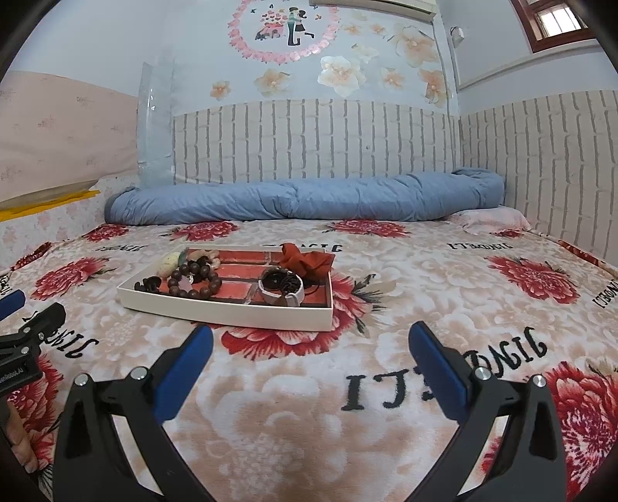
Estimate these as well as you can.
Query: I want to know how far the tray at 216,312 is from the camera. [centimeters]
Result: Maybe 27.6 cm.
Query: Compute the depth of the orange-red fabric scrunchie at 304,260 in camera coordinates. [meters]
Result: That's 0.357 m.
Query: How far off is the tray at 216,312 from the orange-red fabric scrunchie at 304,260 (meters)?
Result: Best guess: 0.149 m.
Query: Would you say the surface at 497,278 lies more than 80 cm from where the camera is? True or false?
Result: false
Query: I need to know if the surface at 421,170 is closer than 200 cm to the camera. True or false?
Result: true
